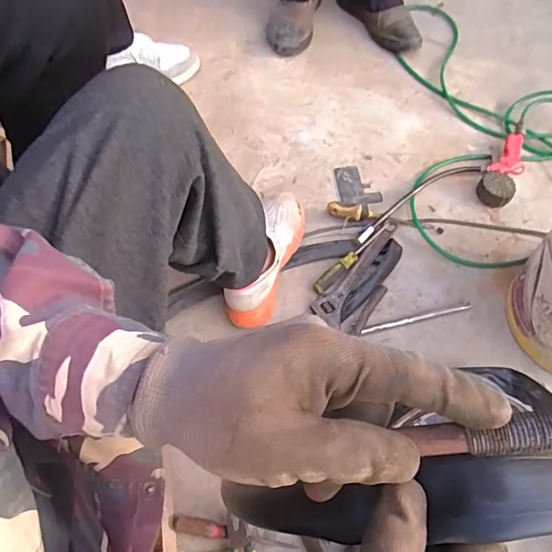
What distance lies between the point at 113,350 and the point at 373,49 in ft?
4.00

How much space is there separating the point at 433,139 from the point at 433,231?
0.23 m

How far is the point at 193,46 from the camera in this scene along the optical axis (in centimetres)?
119.5

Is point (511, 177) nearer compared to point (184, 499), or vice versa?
point (184, 499)

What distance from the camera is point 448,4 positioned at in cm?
135.7

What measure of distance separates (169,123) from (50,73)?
0.28m

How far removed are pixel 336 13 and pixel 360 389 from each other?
1329 mm

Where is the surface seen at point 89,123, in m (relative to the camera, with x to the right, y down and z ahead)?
(-0.156, -0.123, 0.440)

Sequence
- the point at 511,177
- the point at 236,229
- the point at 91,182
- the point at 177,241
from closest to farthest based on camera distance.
1. the point at 91,182
2. the point at 177,241
3. the point at 236,229
4. the point at 511,177

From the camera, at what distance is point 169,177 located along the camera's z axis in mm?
470

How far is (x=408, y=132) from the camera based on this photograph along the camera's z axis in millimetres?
1096

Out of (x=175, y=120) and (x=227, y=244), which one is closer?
(x=175, y=120)

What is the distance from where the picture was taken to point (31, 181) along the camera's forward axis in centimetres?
43.1

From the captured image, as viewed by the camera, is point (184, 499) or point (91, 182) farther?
point (184, 499)

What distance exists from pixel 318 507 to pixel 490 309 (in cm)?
75.2

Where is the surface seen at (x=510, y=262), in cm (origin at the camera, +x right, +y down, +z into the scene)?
(45.0, -2.1, 92.6)

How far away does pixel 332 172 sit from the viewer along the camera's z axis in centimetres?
104.1

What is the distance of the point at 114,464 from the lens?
0.35 m

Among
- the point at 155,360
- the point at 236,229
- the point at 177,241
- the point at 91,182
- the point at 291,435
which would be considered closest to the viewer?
the point at 291,435

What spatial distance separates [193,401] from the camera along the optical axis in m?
0.21

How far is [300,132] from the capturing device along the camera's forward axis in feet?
3.58

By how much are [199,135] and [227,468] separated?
38.7cm

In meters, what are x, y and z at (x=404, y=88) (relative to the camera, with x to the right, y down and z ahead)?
(0.295, -0.414, 1.174)
